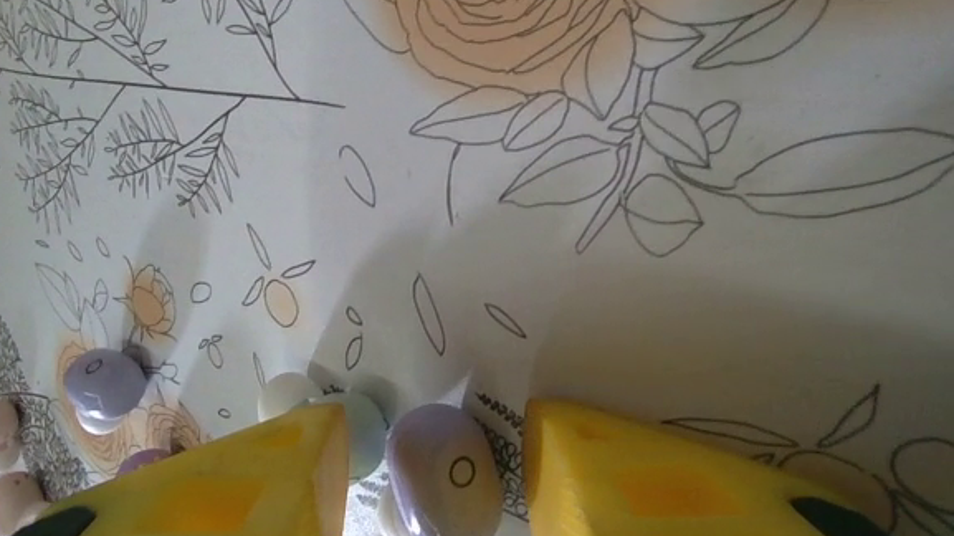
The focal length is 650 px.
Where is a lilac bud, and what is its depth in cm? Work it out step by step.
Pixel: (442, 480)
Endpoints: (390, 475), (502, 484)
Size in pixels = sqrt((502 - 390)^2 + (484 - 475)^2) = 112 px
True size ≈ 1.7 cm
Depth = focal length * true size / size in pixels = 650 * 1.7 / 112 = 9.9 cm
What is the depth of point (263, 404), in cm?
12.1
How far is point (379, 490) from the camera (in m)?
0.12
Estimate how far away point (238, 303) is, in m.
0.13
